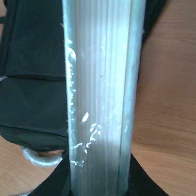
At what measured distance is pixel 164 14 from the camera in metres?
0.338

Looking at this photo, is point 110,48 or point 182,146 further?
point 182,146

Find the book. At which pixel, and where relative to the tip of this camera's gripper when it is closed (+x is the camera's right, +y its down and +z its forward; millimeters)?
(100,94), offset (1, -35, -31)

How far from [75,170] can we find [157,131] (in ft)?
0.785

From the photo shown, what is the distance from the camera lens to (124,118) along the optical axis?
66mm

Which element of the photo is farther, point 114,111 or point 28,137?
point 28,137

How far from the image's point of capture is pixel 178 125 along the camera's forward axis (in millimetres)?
270

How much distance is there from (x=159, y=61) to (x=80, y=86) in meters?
0.286

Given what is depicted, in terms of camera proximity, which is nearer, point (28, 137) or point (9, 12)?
point (28, 137)

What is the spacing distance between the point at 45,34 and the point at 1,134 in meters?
0.222

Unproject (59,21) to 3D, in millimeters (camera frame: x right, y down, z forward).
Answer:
(-81, -162, 334)

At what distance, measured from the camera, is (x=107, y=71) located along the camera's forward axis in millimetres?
62

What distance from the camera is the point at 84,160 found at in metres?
0.068

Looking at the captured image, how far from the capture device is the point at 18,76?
342mm

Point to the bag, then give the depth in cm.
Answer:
(27, 81), 33.2 cm

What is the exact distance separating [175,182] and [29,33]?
1.332 feet

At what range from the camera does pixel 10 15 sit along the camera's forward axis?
39.3 cm

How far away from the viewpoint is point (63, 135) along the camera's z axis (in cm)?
27.0

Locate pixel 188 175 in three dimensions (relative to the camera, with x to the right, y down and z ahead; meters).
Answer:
(0.139, 0.120, 0.246)
